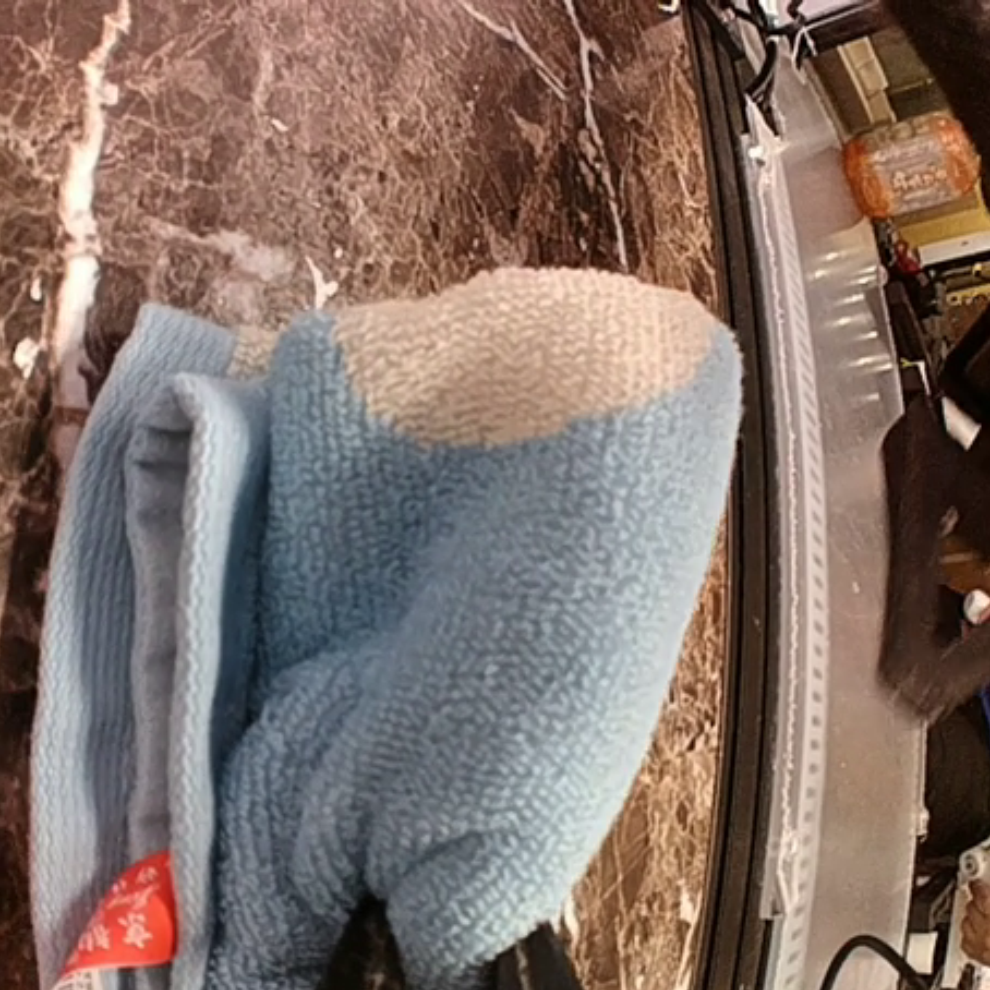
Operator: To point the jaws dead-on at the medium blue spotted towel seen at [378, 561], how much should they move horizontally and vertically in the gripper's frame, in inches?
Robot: Go 0.3 inches to the left and 1.9 inches up.
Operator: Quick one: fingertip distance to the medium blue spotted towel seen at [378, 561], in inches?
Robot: 2.0 inches away.
